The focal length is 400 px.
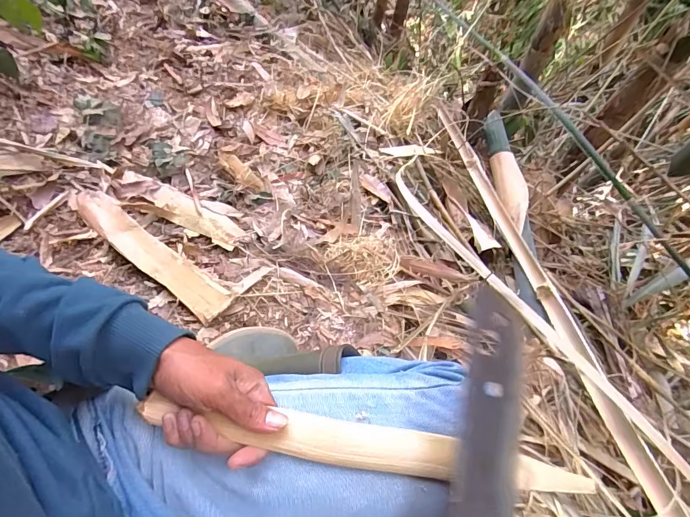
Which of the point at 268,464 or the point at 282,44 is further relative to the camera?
the point at 282,44

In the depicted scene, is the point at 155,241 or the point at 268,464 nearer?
the point at 268,464

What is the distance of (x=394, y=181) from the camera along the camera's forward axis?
40.03 inches

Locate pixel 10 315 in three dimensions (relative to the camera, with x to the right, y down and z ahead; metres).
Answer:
(-0.252, 0.043, 0.302)

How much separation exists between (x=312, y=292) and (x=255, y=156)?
16.92 inches

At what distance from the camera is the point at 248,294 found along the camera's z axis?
2.420 ft

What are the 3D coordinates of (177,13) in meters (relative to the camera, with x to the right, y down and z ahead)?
(-0.628, -0.919, 1.500)

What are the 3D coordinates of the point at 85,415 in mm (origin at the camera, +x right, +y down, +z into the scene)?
(-234, 142, 361)

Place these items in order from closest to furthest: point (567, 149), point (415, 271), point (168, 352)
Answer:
1. point (168, 352)
2. point (415, 271)
3. point (567, 149)

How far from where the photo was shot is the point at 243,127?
3.458ft

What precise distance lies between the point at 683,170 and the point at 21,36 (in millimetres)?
1631

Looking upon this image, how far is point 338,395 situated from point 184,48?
4.225ft

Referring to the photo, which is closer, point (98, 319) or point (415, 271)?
point (98, 319)

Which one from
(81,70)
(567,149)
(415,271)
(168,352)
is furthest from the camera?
(567,149)

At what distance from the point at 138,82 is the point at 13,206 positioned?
1.757 feet

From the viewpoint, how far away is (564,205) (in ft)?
5.102

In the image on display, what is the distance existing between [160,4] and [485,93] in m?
1.331

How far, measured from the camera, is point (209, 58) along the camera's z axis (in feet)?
4.042

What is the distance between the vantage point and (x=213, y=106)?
3.645 ft

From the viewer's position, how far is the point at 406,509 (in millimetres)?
315

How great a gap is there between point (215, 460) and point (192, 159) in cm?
80.1

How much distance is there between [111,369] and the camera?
1.068 feet

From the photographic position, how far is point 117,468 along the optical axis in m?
0.350
